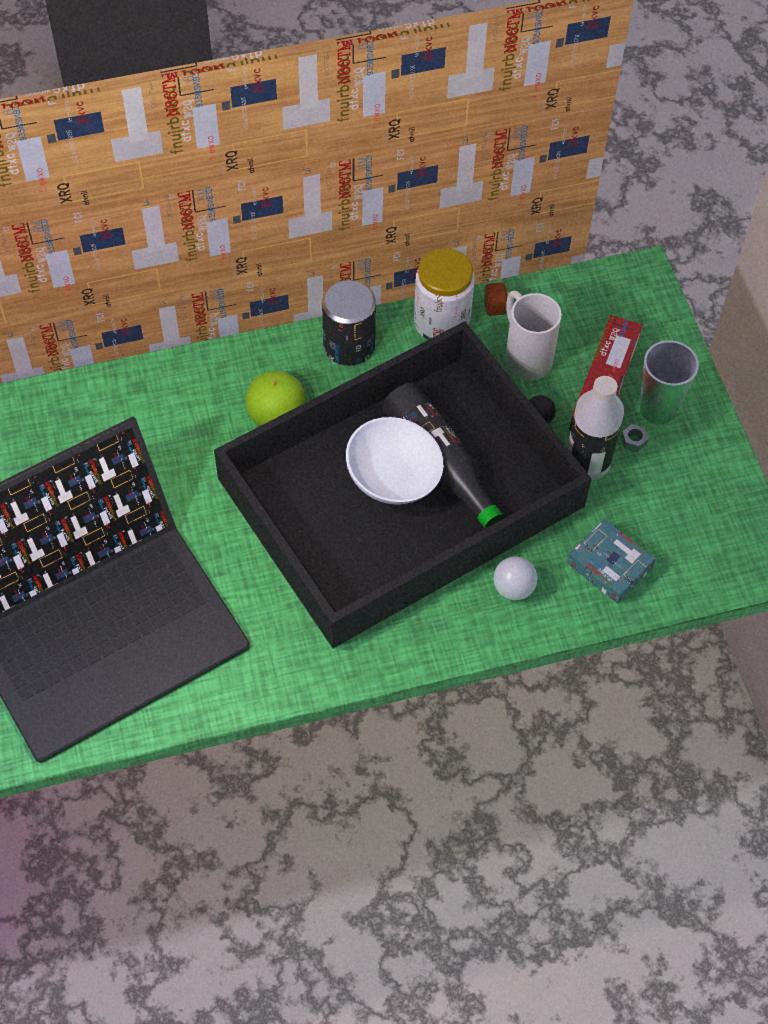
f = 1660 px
(1) How far is the spot at (751, 306) located from the spot at (535, 542) in meters? Leave out the unit.
Solution: 0.62
(2) Looking at this photo, what's the depth of the bottle located at (451, 449) in meters? Leave out the unit.
Solution: 2.22
(3) In the actual world, the charger located at (495, 298) is how far from the box located at (610, 561) in meters? Leave out the unit.
Solution: 0.44
(4) please estimate depth for the charger located at (495, 298)
In meters, please. Leave out the unit.
Solution: 2.37
(5) Distance between the spot at (697, 764) and the spot at (633, 407) please
In meters, please. Leave out the unit.
Solution: 0.86
(6) Range to the box located at (610, 561) in meters? Leave out the unit.
Solution: 2.18
